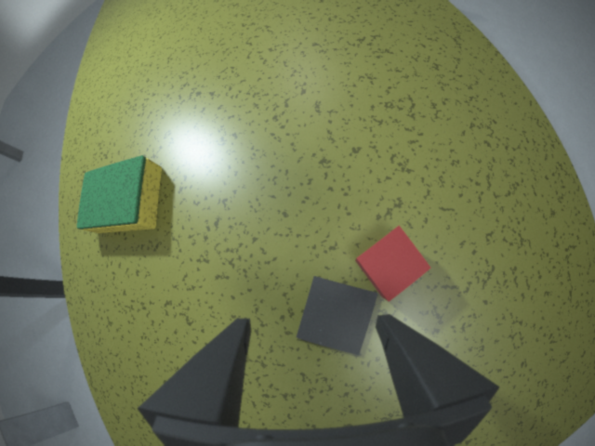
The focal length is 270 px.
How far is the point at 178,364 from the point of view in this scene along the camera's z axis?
198mm

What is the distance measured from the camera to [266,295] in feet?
0.644

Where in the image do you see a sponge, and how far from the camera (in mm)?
[120, 196], 205 mm

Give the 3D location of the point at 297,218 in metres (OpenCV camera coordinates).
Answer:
(0.000, -0.003, 0.203)

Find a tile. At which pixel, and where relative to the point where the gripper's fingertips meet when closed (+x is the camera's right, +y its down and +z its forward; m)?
(337, 315), offset (0.020, 0.021, 0.070)

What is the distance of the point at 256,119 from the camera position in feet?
0.746

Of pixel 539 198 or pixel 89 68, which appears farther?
pixel 89 68

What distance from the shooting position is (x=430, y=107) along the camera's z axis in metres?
0.200

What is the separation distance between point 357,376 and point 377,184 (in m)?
0.146

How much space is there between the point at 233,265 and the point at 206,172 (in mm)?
86

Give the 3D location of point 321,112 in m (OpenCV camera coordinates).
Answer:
(0.020, -0.095, 0.217)

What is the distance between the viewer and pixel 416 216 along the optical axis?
0.611 ft

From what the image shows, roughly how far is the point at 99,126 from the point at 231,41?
0.684 feet

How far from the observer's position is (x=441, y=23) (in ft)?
0.707

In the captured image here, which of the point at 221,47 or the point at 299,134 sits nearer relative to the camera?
the point at 299,134

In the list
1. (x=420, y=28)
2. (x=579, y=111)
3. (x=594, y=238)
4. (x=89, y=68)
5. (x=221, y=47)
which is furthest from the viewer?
(x=579, y=111)

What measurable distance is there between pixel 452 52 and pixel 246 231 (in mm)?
271

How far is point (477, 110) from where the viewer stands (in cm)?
19.1

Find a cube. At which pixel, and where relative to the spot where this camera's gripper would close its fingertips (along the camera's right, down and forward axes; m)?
(392, 264), offset (0.049, -0.019, 0.041)

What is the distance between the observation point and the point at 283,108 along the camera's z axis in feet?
0.736
